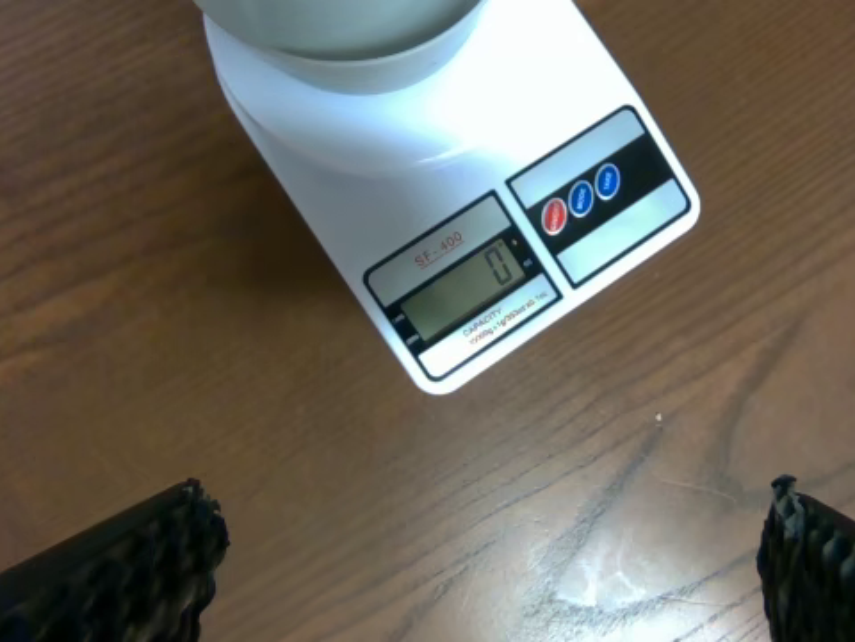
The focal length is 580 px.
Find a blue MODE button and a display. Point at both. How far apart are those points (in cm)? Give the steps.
Blue MODE button: at (608, 179), depth ≈ 25.5 cm
Display: at (488, 270), depth ≈ 24.8 cm
Offset in the image plane ≈ 6.6 cm
Depth offset = 25.5 - 24.8 = 0.7 cm
Distance = sqrt(offset in the image plane^2 + depth offset^2) = sqrt(6.6^2 + 0.7^2) = 6.6 cm
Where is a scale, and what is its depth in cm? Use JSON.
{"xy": [488, 188], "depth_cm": 24.8}
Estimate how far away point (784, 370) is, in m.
0.272
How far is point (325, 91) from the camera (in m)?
0.228
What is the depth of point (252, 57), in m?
0.226
